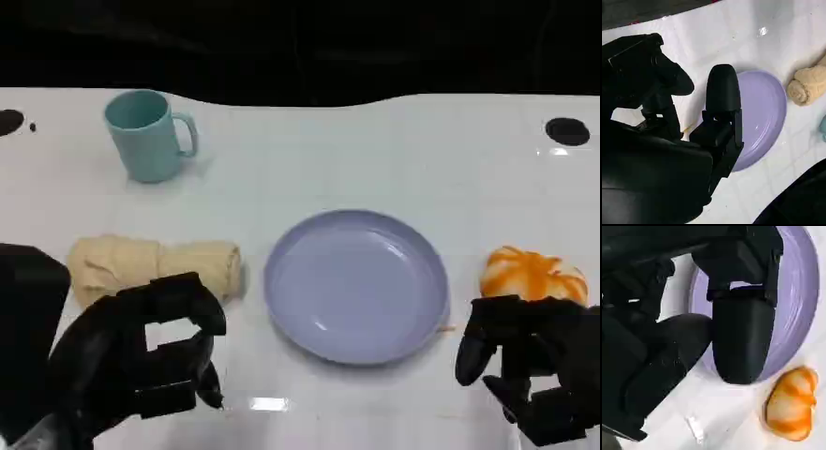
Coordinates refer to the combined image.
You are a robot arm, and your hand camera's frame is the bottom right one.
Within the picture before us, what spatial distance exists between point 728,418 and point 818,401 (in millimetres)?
199

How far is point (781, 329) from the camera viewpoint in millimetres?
414

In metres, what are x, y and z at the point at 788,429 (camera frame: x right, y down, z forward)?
(0.100, 0.122, 0.441)

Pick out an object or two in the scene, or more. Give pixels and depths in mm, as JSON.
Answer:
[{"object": "lavender plate", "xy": [802, 295], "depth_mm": 416}]

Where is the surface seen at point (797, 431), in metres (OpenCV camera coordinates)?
(0.113, 0.125, 0.443)

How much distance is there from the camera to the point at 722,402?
39.9 centimetres

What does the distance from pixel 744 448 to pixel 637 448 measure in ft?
0.542

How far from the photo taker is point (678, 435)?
1.209ft

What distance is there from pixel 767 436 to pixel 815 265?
0.248 meters

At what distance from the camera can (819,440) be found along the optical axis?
0.577 m

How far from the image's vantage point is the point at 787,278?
15.74 inches

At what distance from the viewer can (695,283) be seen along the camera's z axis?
0.306 m

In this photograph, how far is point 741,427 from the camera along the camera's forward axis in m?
0.433

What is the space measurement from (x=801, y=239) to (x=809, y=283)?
2.31 inches

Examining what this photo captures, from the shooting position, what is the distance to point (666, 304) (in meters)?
0.312
